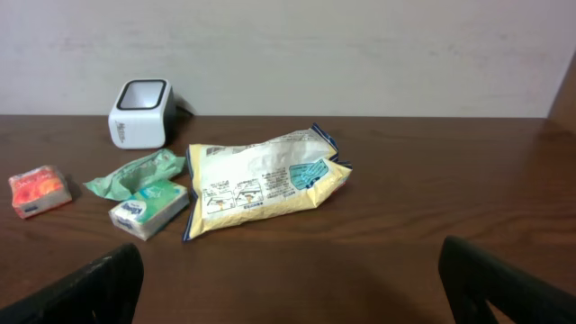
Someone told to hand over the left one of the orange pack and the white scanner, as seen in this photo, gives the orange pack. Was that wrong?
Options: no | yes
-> no
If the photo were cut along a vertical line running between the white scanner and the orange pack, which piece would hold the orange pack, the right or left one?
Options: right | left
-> left
